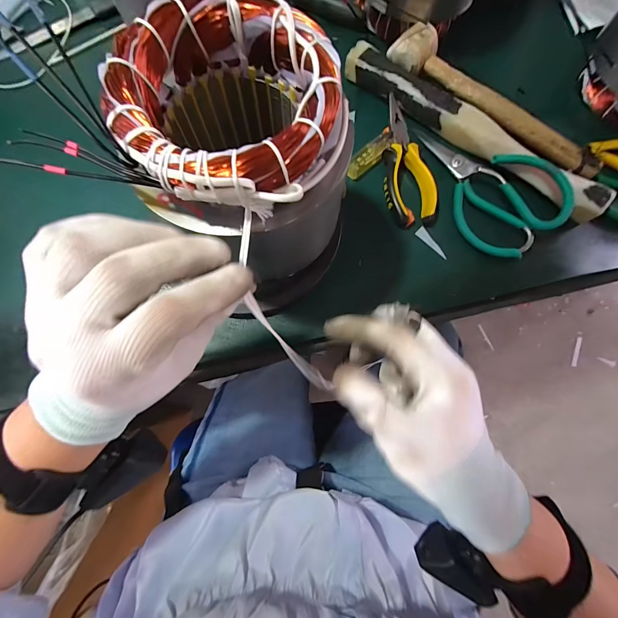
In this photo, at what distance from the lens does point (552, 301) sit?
117.1cm

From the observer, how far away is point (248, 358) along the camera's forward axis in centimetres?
32.2

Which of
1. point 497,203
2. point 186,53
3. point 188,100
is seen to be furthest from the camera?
point 497,203

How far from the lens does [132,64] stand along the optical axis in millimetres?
171

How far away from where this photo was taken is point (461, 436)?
6.90 inches

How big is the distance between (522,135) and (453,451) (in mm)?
360

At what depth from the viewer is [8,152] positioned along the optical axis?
1.207ft

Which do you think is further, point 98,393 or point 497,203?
point 497,203

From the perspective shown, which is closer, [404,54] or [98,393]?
[98,393]

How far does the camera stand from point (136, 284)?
12.9 centimetres

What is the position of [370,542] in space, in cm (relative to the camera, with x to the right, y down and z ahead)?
(5.8, 22.1, 29.5)

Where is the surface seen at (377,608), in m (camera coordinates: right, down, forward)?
(0.055, 0.240, 0.250)

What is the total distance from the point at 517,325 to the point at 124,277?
4.401 ft

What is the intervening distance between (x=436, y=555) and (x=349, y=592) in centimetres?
7.9

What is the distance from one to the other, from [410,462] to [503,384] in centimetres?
115.6

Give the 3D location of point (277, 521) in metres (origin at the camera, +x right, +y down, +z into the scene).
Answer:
(-0.030, 0.199, 0.292)

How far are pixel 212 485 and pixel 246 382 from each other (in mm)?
142

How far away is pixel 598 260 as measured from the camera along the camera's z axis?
0.340m

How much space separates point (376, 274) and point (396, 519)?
26.3 cm

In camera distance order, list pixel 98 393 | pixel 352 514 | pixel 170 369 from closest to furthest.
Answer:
pixel 98 393, pixel 170 369, pixel 352 514

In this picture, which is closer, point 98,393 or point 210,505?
point 98,393

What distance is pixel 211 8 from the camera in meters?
0.181

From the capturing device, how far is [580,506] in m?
1.011
